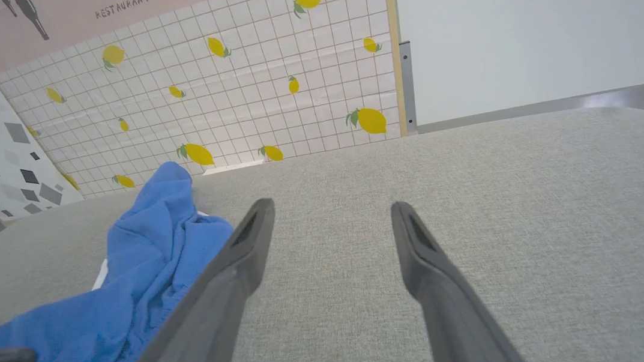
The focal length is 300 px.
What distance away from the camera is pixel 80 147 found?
1037 millimetres

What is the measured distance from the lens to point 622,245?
190mm

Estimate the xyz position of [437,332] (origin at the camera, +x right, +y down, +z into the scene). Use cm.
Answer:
(2.7, 3.6, 7.0)

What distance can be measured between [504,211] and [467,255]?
0.059m

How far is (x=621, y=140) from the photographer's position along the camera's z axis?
290 millimetres

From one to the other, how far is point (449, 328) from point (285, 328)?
15.6 centimetres

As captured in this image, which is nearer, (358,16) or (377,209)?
(377,209)

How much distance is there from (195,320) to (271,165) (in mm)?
372

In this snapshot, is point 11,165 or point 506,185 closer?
point 506,185

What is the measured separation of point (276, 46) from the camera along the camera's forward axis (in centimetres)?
80.6

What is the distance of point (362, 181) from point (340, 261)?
4.49 inches

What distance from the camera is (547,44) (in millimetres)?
907

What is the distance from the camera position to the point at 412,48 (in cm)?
95.1

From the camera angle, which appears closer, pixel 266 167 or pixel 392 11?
pixel 266 167

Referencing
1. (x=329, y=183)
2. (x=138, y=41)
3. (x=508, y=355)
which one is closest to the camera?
(x=508, y=355)

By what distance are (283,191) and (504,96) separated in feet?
3.238

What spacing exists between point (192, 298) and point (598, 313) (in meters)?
0.211

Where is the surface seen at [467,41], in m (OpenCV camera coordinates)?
(0.457, -0.438, 0.926)

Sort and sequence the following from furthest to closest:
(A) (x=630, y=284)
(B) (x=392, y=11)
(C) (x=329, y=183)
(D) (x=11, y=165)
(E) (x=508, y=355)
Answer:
(D) (x=11, y=165), (B) (x=392, y=11), (C) (x=329, y=183), (A) (x=630, y=284), (E) (x=508, y=355)

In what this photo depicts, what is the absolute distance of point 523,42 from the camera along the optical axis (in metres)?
0.911

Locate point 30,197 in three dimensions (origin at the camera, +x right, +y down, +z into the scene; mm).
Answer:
(-1215, 68, 1196)

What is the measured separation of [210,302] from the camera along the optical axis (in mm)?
66

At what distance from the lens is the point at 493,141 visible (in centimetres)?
34.2
